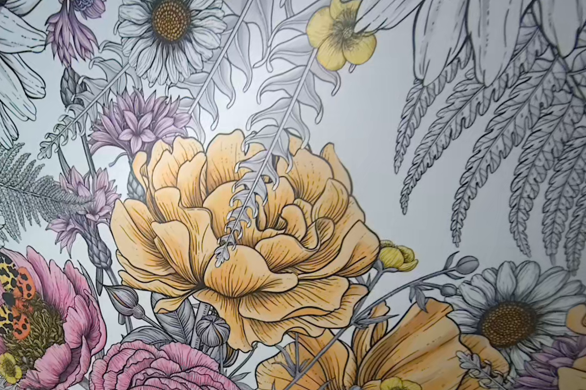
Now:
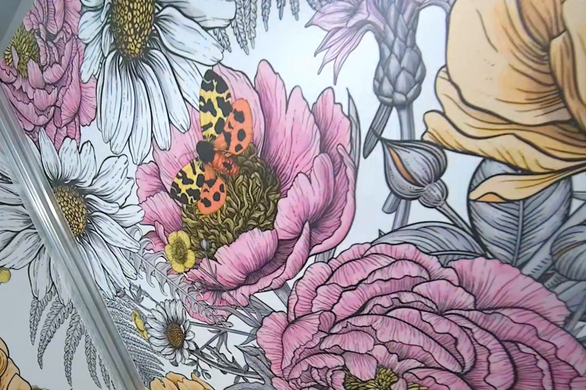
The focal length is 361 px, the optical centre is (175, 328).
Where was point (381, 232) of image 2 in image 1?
[122, 336]
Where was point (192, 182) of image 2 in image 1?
[5, 319]
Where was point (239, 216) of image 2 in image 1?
[42, 337]
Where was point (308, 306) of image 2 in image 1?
[102, 388]
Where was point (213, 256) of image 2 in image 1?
[33, 367]
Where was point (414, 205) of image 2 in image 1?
[132, 318]
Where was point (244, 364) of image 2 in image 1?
out of view
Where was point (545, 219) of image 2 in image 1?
[188, 319]
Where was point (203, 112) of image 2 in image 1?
[1, 275]
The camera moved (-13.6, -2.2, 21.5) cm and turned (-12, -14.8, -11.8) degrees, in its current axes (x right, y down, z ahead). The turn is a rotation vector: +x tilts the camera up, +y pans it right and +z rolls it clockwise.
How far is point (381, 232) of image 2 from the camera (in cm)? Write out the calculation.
In image 1: (122, 336)
Lens distortion: small
Without the rotation = (122, 336) rotated by (12, 14.8, 11.8) degrees = (223, 258)
Parallax in x = 223 - 381 = -158 px
Pixels from centre = 223 - 175 = 48 px
Depth = (focal length * move right - pixels from centre * move ahead) / parallax = (361 * (-13.6) - 48 * 21.5) / (-158) = (-4909.6 - 1032) / (-158) = -5941.6 / (-158) = 37.6 cm
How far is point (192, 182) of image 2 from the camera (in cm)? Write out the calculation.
In image 1: (5, 319)
Lens distortion: small, but non-square pixels can throw off triangulation
Estimated depth: about 49.3 cm
